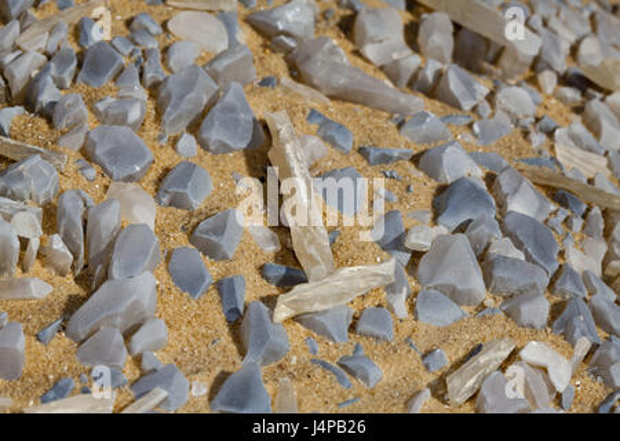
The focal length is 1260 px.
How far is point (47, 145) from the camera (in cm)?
51.8
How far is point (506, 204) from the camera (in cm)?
54.7
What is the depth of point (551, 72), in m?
0.65
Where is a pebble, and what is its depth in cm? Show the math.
Position in the image: (262, 336)
Opposite edges: (251, 302), (270, 363)
Span in pixels = √((270 - 251)² + (363 - 302)²) = 64 px
True span ≈ 2.4 cm
Depth = focal length × true span / span in pixels = 1260 × 2.4 / 64 = 47.2 cm
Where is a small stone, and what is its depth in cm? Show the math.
Position in the image: (115, 306)
Opposite edges: (65, 331), (155, 287)
Span in pixels = √((155 - 65)² + (331 - 287)²) = 100 px
True span ≈ 3.7 cm
Depth = focal length × true span / span in pixels = 1260 × 3.7 / 100 = 46.6 cm
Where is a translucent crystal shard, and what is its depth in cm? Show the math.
Position in the image: (298, 170)
Opposite edges: (277, 113), (321, 277)
Span in pixels = √((321 - 277)² + (277 - 113)²) = 170 px
True span ≈ 6.8 cm
Depth = focal length × true span / span in pixels = 1260 × 6.8 / 170 = 50.4 cm
